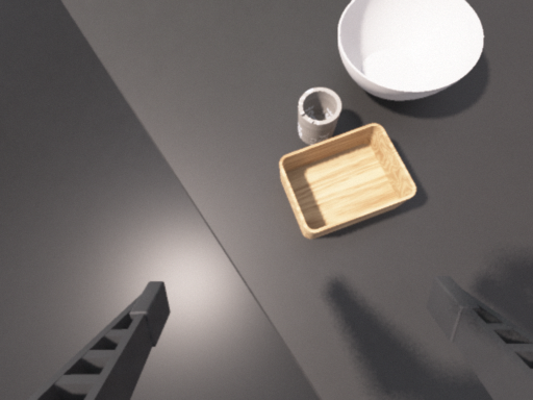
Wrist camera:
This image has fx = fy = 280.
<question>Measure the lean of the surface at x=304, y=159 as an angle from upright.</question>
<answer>1 deg</answer>
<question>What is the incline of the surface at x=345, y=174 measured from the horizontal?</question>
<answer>0 deg</answer>
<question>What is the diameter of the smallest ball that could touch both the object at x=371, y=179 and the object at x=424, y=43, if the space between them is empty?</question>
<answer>2.7 cm</answer>
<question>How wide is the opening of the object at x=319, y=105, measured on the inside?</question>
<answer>3.0 cm</answer>
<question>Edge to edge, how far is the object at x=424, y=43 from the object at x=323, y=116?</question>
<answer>2.3 cm</answer>
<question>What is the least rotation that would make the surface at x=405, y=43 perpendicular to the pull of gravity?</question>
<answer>46 deg</answer>
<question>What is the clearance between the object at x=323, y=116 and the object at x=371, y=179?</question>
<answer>1.1 cm</answer>
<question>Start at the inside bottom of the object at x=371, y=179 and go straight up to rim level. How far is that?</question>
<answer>3.3 cm</answer>
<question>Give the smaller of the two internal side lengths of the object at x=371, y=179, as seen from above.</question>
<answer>6.7 cm</answer>
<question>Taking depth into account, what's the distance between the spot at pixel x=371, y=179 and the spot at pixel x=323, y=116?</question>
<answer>7.9 cm</answer>
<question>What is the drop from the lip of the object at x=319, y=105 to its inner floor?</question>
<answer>3.5 cm</answer>
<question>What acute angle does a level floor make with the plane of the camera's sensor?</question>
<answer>17 deg</answer>
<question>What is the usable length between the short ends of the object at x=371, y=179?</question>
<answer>9.0 cm</answer>
